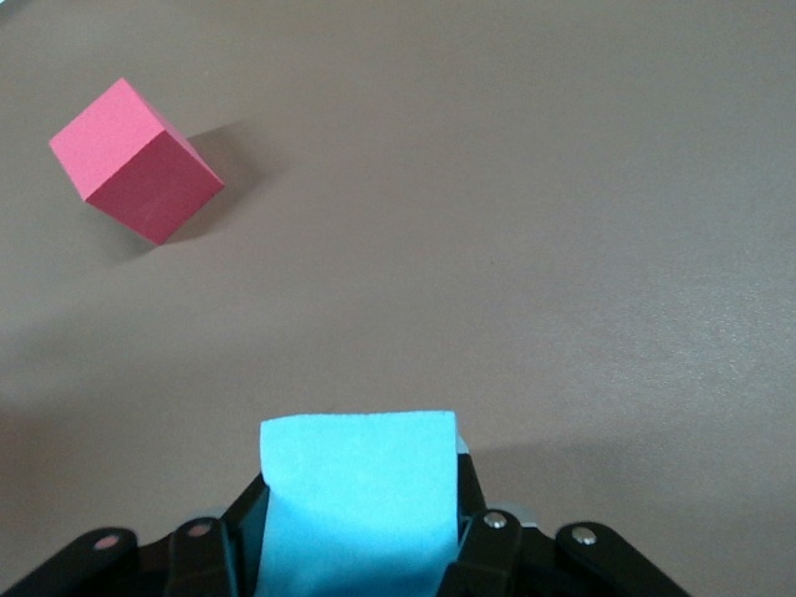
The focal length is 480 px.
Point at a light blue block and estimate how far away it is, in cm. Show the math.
Pixel: (361, 522)
Edge pixels: (269, 504), (455, 504)
Span in pixels = 455 − 269 = 186 px
True span ≈ 5.1 cm
Distance = focal length × true span ÷ span in pixels = 480 × 5.1 ÷ 186 = 13.2 cm
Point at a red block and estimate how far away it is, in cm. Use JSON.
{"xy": [131, 167], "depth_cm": 26.1}
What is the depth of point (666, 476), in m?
0.201
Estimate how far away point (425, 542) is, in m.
0.123
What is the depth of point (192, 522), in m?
0.116
